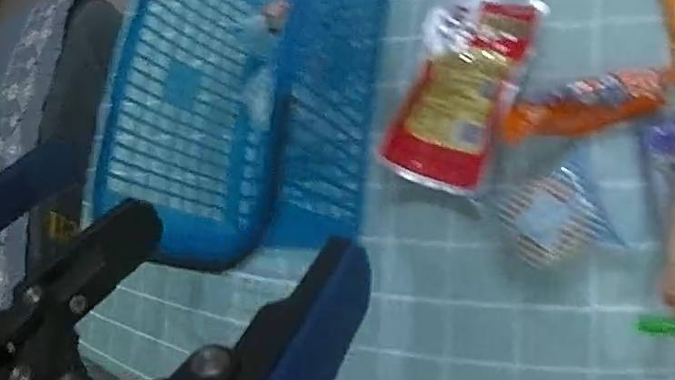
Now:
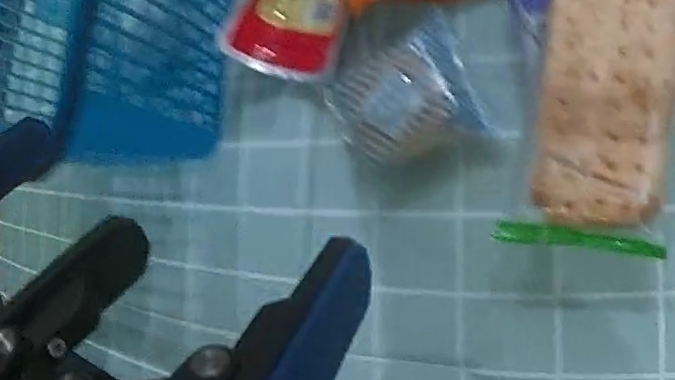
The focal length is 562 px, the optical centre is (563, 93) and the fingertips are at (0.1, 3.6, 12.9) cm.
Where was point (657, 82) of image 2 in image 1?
out of view
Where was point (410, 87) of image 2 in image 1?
[562, 208]
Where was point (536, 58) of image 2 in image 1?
[666, 191]
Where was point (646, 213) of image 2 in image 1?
out of view
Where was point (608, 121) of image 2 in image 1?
out of view
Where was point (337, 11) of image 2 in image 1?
[484, 135]
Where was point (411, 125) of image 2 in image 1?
[563, 240]
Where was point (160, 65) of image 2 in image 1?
[299, 159]
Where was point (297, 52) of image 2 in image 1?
[448, 167]
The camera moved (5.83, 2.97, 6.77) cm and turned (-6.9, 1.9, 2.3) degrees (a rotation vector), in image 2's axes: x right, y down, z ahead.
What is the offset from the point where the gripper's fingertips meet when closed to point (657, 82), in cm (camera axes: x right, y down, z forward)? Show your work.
In image 1: out of view, so can't triangulate
Depth by eye ≈ 21.3 cm
Right of the camera = (x − centre x) × depth ÷ focal length = (657 − 563) × 21.3 ÷ 562 = 3.6 cm
Down from the camera = (y − centre y) × depth ÷ focal length = (82 − 93) × 21.3 ÷ 562 = -0.4 cm
Offset = (right, down, depth) − fingertips = (3.6, -0.4, 21.3) − (0.1, 3.6, 12.9) = (3.5, -4.0, 8.4) cm
Between the fingers? no
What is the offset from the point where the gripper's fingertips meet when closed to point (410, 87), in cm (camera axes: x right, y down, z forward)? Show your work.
In image 1: (562, 208)
Lens distortion: small
Without the rotation = (562, 208) rotated by (6.9, -1.9, -2.3) degrees = (547, 139)
Disparity in x = 547 − 410 = 137 px
Pixels from centre = 547 − 563 = -16 px
Depth = (focal length × move right − pixels from centre × move ahead) ÷ disparity = (562 × 5.83 − (-16) × 6.77) ÷ 137 = (3276.46 − (-108.32)) ÷ 137 = 3384.78 ÷ 137 = 24.7 cm
Right of the camera ≈ -6.9 cm
Down from the camera ≈ -0.3 cm
Offset = (right, down, depth) − fingertips = (-6.9, -0.3, 24.7) − (0.1, 3.6, 12.9) = (-7.0, -3.9, 11.8) cm
Between the fingers? no
